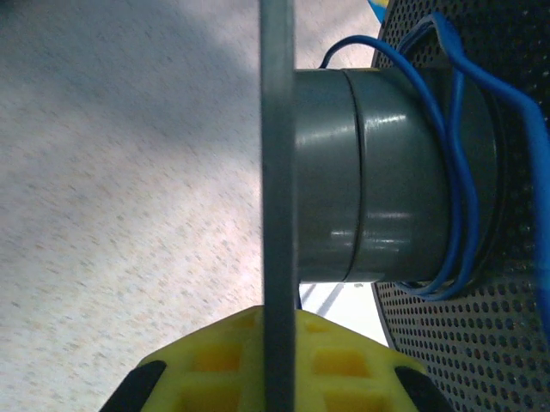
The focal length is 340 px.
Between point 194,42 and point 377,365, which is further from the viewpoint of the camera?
point 194,42

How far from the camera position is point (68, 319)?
284mm

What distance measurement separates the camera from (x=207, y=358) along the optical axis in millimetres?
71

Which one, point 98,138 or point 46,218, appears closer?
point 46,218

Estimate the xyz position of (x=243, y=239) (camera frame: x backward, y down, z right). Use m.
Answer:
(-0.385, 0.039, -0.036)

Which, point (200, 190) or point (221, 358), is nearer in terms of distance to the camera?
point (221, 358)

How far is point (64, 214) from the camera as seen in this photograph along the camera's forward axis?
0.960 feet

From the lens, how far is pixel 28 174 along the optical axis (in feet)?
0.927

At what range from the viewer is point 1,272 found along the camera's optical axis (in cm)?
26.4

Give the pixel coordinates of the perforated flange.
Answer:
(481,344)

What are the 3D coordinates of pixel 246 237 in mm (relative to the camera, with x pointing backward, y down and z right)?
(-387, 37, -33)

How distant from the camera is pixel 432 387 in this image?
5.8cm

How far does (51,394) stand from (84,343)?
0.042 metres

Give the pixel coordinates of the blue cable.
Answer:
(455, 172)

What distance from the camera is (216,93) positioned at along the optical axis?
0.391 m

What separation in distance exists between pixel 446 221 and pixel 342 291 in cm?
34.6

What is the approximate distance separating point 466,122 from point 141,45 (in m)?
0.340

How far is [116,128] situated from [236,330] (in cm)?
30.7

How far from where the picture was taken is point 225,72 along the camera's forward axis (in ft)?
1.317
